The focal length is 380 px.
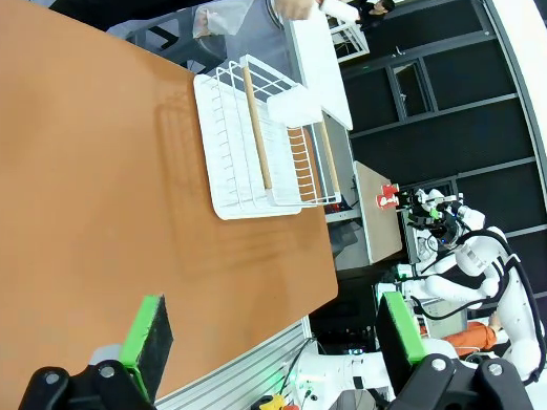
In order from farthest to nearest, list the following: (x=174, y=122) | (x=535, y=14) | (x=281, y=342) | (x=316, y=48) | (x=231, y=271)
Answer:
(x=535, y=14), (x=316, y=48), (x=281, y=342), (x=231, y=271), (x=174, y=122)

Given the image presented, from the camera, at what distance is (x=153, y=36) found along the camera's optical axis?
5.721ft

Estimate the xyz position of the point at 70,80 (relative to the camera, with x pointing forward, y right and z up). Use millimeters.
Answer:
(475, -292, 179)

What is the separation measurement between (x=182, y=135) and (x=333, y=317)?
205.5 centimetres

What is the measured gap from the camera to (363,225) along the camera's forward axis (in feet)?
6.92

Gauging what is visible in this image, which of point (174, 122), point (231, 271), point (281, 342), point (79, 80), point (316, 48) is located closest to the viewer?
point (79, 80)

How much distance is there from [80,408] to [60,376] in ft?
0.04

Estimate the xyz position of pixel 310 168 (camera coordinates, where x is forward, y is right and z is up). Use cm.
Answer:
(117.8, 11.4, 11.4)

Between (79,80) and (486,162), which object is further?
(486,162)

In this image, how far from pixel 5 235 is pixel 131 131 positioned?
28.0cm

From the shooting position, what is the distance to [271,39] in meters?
3.18

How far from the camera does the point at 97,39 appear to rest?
0.53 metres

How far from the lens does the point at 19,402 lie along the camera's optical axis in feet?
1.03

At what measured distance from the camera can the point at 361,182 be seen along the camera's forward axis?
217.2 centimetres

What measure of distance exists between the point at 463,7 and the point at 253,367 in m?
4.31

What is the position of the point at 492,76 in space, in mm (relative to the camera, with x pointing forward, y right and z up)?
(3448, 2356, 1371)

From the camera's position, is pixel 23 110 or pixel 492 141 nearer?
pixel 23 110

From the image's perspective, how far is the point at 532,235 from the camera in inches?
131.59

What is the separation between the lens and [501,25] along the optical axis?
3.21m

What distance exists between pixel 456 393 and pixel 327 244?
3.860 ft

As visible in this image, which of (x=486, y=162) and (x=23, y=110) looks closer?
(x=23, y=110)

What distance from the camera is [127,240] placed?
0.53 meters

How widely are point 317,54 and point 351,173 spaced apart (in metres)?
0.72
